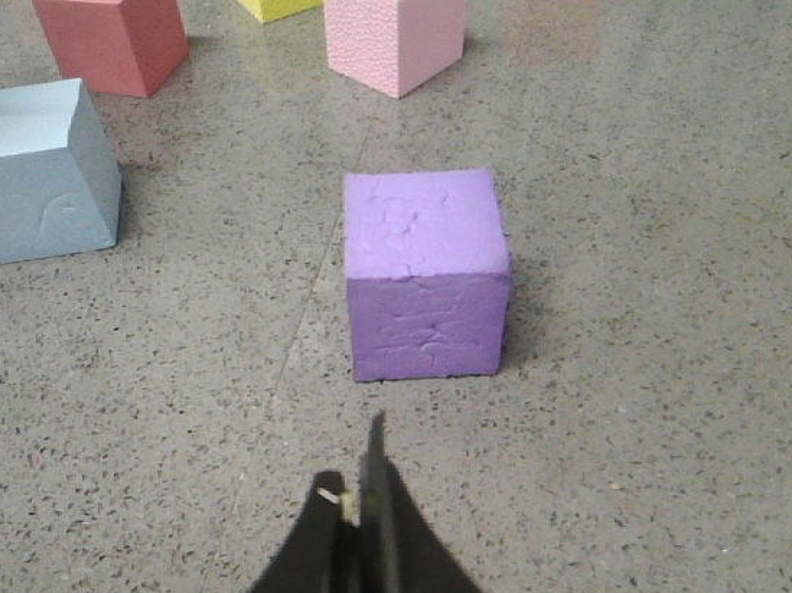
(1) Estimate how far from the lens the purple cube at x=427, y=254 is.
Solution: 25.2cm
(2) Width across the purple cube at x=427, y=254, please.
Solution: 5.6cm
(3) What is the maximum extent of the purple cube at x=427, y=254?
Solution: 8.1cm
